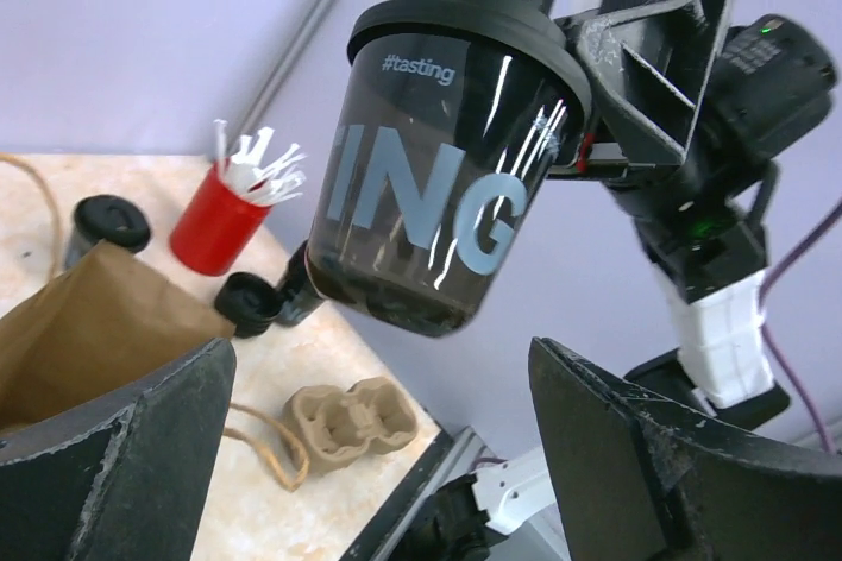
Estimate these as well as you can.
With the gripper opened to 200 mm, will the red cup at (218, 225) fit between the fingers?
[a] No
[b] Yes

b

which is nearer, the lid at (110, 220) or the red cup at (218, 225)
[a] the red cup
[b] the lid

b

